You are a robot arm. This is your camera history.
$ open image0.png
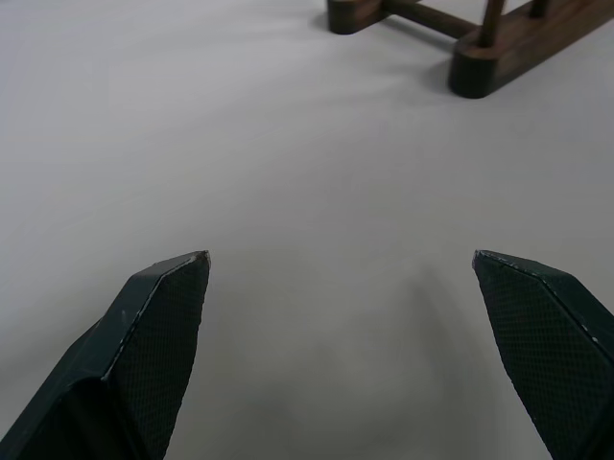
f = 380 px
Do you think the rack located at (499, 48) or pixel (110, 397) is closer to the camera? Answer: pixel (110, 397)
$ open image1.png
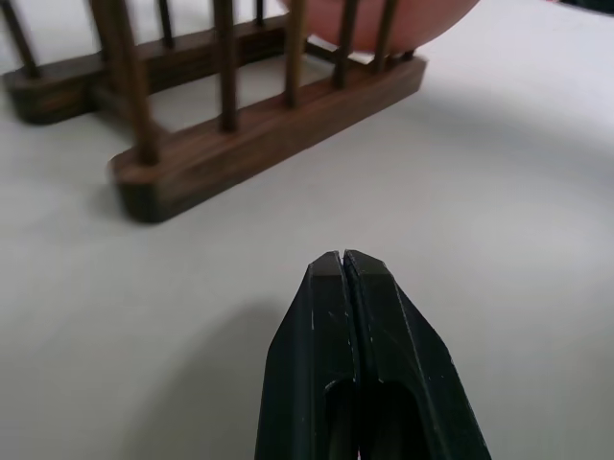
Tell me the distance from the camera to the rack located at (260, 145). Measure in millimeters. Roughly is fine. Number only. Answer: 171
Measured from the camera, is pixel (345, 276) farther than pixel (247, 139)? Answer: Nope
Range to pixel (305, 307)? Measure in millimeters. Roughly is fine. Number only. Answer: 71
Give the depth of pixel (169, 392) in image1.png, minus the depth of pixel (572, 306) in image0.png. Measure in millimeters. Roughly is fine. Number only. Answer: 35
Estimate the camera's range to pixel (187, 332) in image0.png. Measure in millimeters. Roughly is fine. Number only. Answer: 84
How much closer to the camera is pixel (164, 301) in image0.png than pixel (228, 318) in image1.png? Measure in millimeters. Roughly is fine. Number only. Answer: 46
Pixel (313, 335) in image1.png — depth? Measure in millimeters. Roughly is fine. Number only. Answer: 63
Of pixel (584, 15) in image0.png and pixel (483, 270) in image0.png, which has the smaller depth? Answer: pixel (483, 270) in image0.png
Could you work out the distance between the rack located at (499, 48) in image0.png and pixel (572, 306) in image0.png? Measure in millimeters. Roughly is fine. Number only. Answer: 165
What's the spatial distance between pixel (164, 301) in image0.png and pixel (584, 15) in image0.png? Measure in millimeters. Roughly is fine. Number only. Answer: 274
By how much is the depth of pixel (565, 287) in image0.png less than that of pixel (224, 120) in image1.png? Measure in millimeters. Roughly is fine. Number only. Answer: 90
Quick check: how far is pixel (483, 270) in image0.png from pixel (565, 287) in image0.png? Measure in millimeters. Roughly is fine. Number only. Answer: 28
